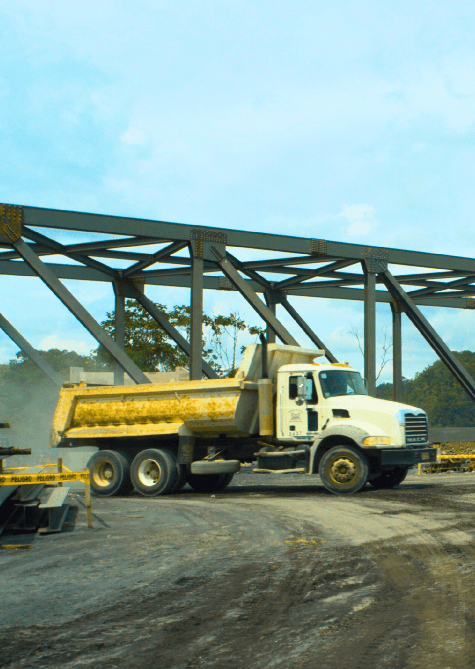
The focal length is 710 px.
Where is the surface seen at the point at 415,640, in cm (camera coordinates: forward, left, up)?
(455, -114, -196)

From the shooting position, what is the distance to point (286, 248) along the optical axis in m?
22.7

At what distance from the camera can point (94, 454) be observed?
16516 mm

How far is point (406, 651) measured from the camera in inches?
171

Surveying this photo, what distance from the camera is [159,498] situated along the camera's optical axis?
597 inches

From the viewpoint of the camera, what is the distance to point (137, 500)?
47.6 ft

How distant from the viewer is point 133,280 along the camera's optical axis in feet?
83.1

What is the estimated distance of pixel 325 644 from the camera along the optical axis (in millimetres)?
4488

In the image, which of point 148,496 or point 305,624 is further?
point 148,496

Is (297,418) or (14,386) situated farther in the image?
(14,386)

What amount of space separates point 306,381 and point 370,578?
8.69 metres

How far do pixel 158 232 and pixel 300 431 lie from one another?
841 cm

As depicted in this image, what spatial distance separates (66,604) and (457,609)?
3029 mm

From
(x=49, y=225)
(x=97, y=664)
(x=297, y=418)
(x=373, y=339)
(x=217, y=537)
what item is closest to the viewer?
(x=97, y=664)

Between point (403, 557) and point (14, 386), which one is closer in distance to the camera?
point (403, 557)

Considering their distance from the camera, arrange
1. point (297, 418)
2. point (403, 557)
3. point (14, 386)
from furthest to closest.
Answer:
point (14, 386)
point (297, 418)
point (403, 557)

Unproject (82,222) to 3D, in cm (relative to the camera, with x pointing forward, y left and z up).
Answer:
(1947, 424, 306)

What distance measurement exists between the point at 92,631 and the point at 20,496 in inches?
228

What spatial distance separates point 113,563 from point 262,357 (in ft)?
28.5

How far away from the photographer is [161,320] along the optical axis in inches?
982

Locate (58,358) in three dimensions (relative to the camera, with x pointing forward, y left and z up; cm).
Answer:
(7694, 1937, -255)

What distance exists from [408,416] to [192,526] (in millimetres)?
6129

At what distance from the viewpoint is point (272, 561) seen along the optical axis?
24.0ft
